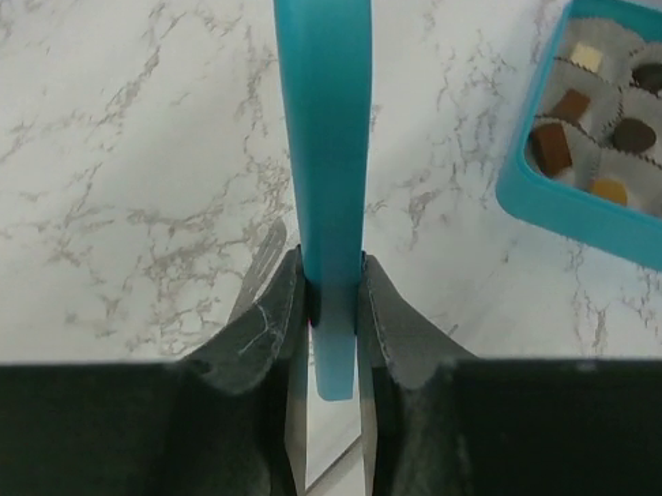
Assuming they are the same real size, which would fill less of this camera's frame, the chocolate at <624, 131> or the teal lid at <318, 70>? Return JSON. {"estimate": "the chocolate"}
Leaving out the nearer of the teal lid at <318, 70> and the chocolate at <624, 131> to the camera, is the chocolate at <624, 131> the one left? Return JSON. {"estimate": "yes"}
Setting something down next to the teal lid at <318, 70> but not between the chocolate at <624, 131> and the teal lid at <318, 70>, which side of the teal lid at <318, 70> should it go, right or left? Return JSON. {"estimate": "left"}
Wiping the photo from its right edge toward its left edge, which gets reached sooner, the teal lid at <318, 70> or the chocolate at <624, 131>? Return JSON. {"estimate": "the chocolate"}
